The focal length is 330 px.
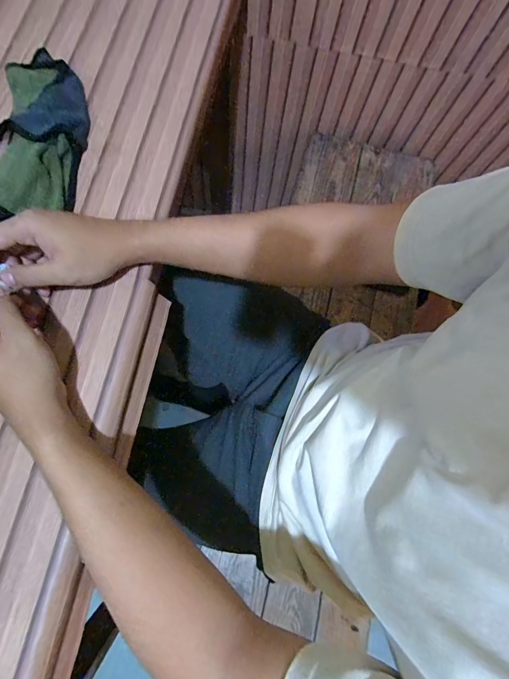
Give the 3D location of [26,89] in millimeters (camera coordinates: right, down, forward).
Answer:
(-272, -293, 397)

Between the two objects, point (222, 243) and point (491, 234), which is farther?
point (222, 243)

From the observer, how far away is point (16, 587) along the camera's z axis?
0.872 ft

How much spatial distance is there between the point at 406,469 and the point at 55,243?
34.7 cm

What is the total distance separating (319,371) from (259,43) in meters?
0.668

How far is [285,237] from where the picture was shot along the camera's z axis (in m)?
0.343

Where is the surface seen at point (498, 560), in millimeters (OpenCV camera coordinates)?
(121, 112, 164)

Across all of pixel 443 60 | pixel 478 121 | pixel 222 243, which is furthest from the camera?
pixel 478 121

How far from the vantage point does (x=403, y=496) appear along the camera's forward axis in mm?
231

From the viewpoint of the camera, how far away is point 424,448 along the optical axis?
23.7 centimetres

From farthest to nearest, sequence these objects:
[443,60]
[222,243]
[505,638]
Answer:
[443,60] → [222,243] → [505,638]

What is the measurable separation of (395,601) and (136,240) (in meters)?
0.351

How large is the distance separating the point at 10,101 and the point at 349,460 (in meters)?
0.553

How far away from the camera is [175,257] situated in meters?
0.345

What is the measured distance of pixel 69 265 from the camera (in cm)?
29.8

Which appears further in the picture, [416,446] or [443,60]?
[443,60]

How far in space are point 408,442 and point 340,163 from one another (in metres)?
0.704

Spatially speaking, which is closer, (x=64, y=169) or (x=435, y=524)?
(x=435, y=524)

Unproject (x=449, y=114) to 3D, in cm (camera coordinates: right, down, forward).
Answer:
(40.5, -46.6, 75.3)

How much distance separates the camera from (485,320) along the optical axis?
24.1 cm

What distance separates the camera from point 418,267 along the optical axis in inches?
12.10

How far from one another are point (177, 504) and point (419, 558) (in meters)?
0.347

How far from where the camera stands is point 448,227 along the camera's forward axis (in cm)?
28.5
